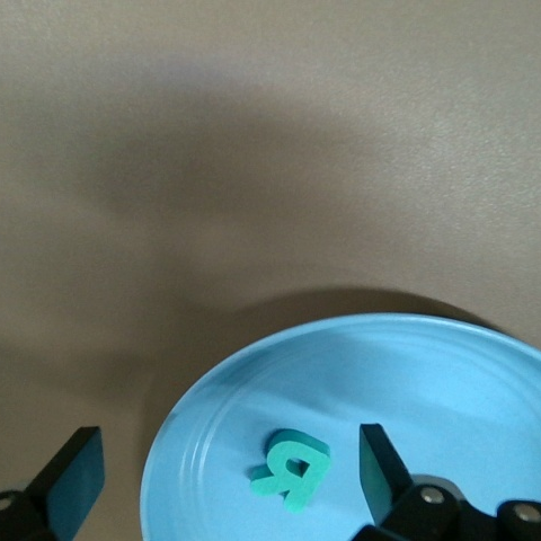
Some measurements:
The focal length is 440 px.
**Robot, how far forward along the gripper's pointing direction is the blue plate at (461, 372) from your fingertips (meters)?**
Roughly 0.006 m.

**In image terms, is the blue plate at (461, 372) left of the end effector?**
No.

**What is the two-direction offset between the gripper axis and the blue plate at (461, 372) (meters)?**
0.089 m to the right, 0.020 m up.

